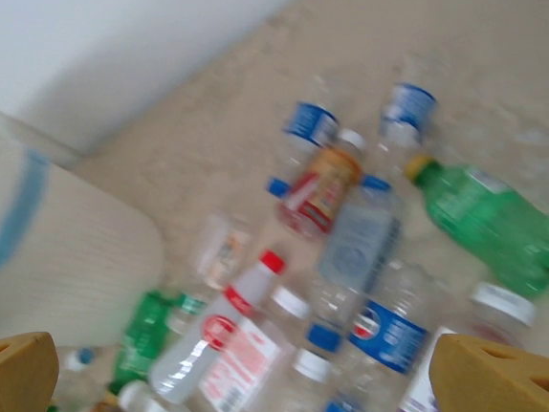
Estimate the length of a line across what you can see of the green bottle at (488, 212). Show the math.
True size: about 5.8 cm
Edge pixels: (460, 244), (510, 188)
Apparent size = sqrt((510 - 460)^2 + (244 - 188)^2) = 75 px
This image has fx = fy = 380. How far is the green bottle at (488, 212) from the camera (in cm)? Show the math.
Depth = focal length * true size / apparent size = 380 * 5.8 / 75 = 29.4 cm
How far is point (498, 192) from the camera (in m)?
0.300
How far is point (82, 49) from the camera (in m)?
0.641
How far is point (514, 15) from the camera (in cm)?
39.9
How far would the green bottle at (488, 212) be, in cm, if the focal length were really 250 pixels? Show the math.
Depth = focal length * true size / apparent size = 250 * 5.8 / 75 = 19.3 cm
